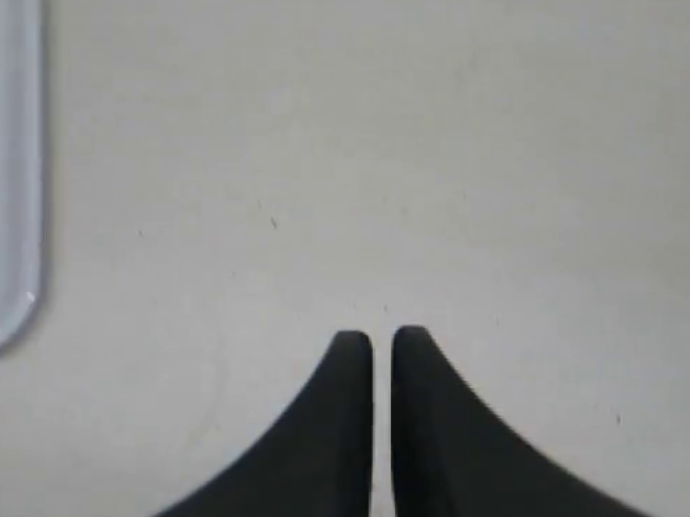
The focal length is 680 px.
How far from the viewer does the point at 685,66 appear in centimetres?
36.6

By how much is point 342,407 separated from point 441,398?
0.51 inches

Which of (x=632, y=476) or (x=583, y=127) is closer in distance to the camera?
(x=632, y=476)

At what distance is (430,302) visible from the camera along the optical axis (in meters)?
0.323

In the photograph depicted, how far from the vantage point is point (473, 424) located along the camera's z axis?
0.084 m

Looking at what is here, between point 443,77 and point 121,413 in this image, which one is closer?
point 121,413

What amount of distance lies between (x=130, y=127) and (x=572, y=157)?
0.221 metres

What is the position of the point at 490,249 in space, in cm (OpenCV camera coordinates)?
(7.1, -0.4, 33.2)

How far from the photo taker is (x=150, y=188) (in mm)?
326

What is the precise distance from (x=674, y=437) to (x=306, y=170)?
207 mm

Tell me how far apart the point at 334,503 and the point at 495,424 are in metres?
0.027

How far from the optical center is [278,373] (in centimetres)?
30.7

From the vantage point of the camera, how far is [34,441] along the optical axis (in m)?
0.294

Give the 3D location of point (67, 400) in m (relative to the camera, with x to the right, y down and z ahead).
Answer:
(-0.117, 0.060, 0.298)

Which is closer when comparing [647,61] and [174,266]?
[174,266]

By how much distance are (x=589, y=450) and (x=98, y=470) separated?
0.210m

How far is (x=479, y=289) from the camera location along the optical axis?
32.6 cm

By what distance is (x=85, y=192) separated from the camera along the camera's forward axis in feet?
1.056

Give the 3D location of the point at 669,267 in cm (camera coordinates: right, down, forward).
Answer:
(15.8, 0.4, 33.4)

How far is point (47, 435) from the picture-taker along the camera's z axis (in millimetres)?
294

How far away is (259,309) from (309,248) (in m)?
0.037
